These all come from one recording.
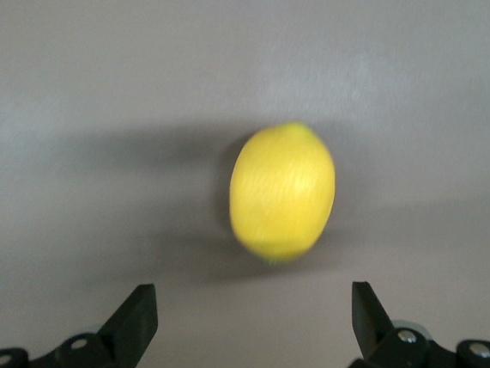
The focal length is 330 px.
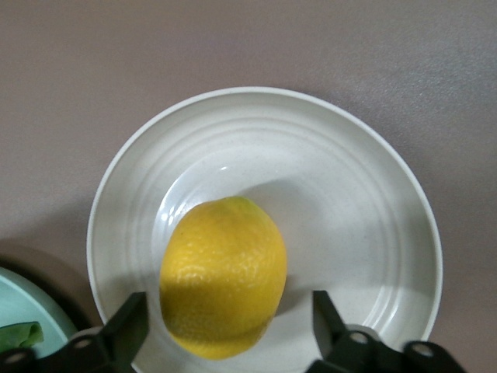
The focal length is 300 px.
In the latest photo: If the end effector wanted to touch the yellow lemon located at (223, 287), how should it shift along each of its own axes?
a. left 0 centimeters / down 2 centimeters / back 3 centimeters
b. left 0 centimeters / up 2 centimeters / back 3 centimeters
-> b. left 0 centimeters / up 2 centimeters / back 3 centimeters
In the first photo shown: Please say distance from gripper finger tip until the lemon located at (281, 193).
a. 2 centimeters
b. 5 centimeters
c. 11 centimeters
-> b. 5 centimeters
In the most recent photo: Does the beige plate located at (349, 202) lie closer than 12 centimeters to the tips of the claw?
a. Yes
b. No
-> a. Yes
